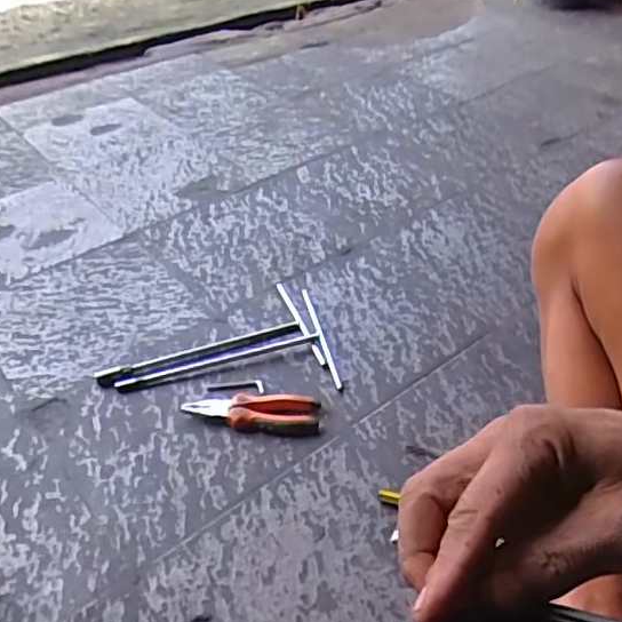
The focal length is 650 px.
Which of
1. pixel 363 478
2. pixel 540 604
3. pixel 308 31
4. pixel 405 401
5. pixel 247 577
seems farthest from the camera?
pixel 308 31

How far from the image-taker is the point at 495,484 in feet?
0.809

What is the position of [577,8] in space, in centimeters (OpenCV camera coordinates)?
(82.4, -93.3, 198.4)

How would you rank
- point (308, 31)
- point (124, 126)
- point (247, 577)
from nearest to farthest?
point (247, 577), point (124, 126), point (308, 31)

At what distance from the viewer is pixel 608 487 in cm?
24.5

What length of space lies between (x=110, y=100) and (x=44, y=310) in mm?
773

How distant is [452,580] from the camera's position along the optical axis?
23.4 cm

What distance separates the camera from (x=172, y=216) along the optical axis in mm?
1200

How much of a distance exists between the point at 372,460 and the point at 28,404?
0.462 metres

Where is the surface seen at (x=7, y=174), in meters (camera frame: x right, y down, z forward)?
(-0.613, -0.276, 1.336)

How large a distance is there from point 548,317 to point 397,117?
1.058 meters

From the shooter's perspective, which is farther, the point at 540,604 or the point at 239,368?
the point at 239,368

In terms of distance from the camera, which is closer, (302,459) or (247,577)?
(247,577)

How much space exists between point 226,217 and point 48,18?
61.20 inches

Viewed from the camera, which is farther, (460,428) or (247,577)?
(460,428)

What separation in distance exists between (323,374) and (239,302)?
204mm

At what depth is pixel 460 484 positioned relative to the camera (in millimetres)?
270

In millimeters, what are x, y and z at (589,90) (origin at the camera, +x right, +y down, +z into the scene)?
(673, -532, 1553)

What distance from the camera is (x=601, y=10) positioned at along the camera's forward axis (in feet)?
6.439

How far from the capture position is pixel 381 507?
0.741 m

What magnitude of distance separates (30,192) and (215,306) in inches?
20.79

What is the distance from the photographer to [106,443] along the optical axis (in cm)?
82.2

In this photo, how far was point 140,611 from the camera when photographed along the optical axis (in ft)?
2.178
